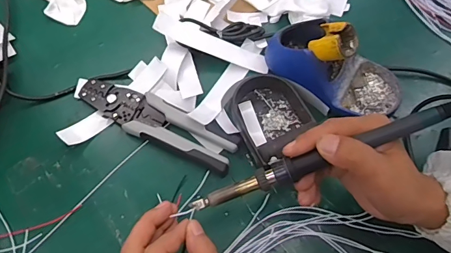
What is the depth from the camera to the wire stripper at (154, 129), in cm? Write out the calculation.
Edge pixels: (78, 92), (228, 159)
Physical span across the line of sight ≈ 18.7 cm
Span in pixels = √((228 - 78)² + (159 - 92)²) = 164 px
Focal length ≈ 390 px
Depth = focal length × physical span / span in pixels = 390 × 18.7 / 164 = 44.5 cm
